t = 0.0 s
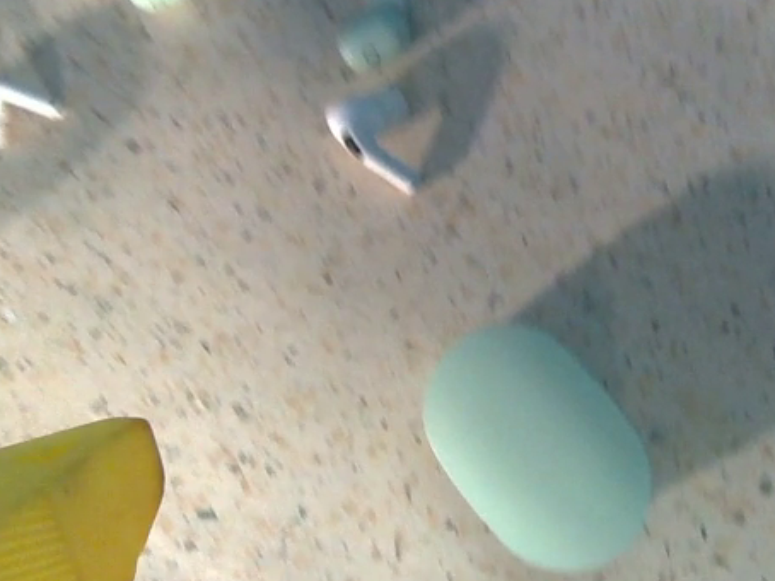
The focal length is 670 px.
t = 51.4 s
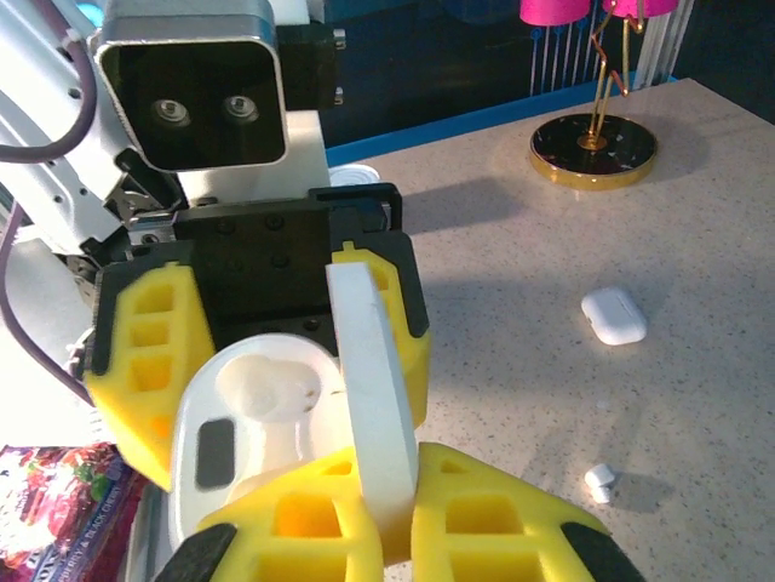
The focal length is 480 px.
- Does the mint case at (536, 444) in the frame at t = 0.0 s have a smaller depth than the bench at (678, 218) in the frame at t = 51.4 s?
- Yes.
